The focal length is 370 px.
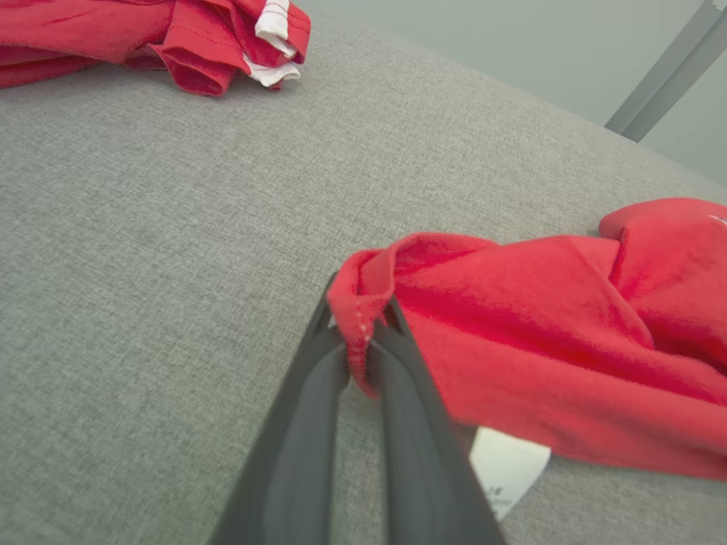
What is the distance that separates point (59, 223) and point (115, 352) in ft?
0.195

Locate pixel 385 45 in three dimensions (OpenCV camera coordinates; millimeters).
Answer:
(18, -185, 296)

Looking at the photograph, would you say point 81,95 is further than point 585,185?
No

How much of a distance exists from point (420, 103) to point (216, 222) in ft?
0.554

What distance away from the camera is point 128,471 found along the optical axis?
3.93 inches

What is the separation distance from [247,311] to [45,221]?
0.086 meters

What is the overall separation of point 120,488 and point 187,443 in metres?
0.020

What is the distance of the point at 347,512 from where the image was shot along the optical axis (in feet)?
0.353

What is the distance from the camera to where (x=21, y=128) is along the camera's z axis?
0.152m

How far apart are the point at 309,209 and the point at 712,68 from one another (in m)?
0.687

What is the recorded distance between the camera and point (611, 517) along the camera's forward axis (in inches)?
4.90

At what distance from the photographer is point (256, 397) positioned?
11.8cm

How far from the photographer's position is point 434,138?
224 mm

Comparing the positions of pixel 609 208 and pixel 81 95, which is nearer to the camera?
pixel 81 95

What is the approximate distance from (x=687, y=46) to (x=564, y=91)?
0.163m

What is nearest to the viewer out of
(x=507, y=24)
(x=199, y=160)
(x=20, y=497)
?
(x=20, y=497)

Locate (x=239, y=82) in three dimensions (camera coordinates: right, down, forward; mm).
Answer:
(-72, -111, 208)

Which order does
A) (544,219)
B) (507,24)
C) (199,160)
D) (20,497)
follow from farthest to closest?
(507,24), (544,219), (199,160), (20,497)

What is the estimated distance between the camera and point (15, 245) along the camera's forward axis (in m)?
0.124

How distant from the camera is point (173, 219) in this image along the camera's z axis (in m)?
0.145

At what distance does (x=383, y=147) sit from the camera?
0.205 metres

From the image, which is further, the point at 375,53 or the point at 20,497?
the point at 375,53

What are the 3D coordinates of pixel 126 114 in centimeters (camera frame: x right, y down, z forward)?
(-11.6, -7.7, 17.2)
